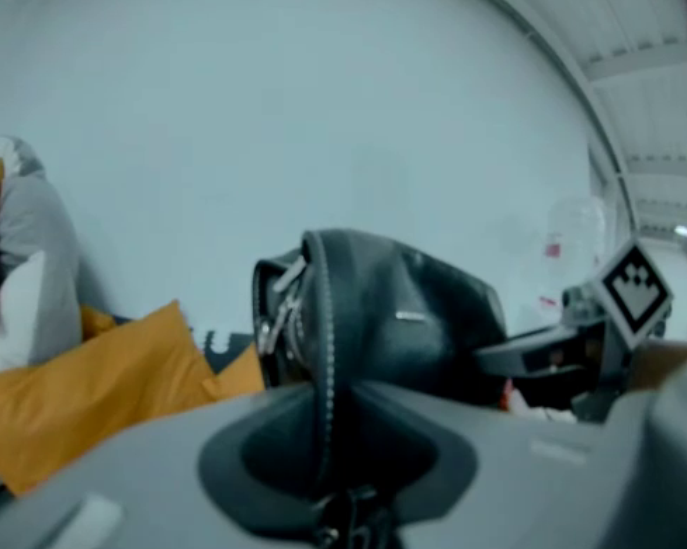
**Say how far the surface at 256,131 is from the surface at 172,327. Roughly is fine.**
0.53m

**What's the range from the camera to the surface at 356,87? Roughly is fine.**
0.51m

**Guess how far the surface at 188,309 is from the lens. Roughly is fine.**
0.50m

